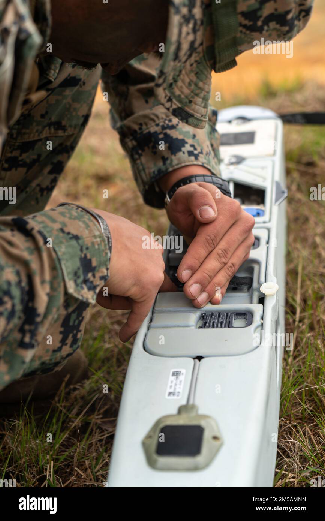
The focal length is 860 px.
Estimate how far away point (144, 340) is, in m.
0.94
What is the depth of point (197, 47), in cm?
81.7
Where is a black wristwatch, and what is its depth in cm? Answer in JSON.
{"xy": [196, 180], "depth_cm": 105.1}
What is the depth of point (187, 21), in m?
0.79
